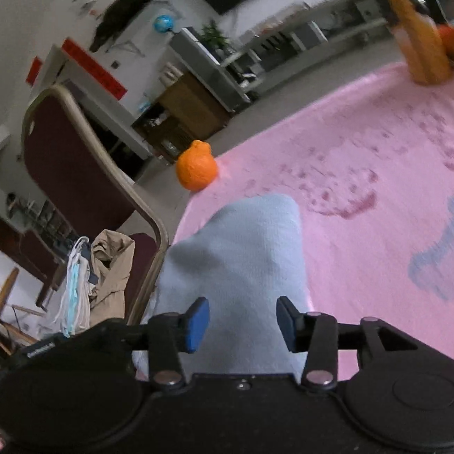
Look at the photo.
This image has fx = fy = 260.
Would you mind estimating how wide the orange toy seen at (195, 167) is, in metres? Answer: Best guess: 0.100 metres.
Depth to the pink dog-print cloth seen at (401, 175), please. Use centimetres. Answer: Close to 26.1 centimetres.
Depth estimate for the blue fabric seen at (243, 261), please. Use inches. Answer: It's about 9.9 inches away.
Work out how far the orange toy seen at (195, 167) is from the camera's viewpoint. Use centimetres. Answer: Roughly 55.2 centimetres from the viewpoint.
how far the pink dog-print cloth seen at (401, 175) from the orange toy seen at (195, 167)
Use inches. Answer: Around 16.5 inches, point to point.
